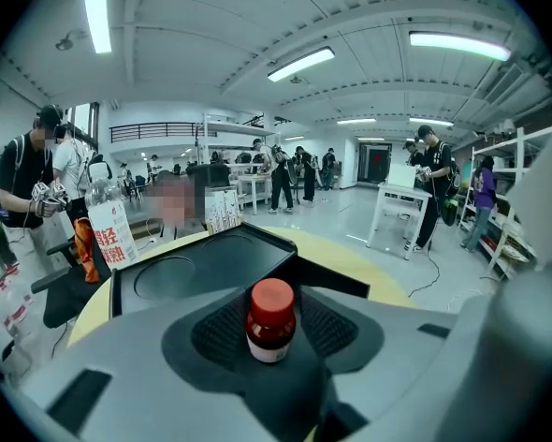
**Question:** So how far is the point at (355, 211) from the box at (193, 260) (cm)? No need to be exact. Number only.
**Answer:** 351

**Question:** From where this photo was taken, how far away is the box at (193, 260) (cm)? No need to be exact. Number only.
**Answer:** 19

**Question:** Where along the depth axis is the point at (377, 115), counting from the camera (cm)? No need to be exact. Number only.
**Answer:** 344

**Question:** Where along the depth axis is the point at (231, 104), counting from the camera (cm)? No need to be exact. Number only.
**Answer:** 285

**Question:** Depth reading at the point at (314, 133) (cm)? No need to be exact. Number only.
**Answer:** 481

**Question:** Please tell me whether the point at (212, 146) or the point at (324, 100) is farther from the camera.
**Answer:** point at (324, 100)

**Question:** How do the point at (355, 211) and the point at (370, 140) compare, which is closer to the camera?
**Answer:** point at (355, 211)

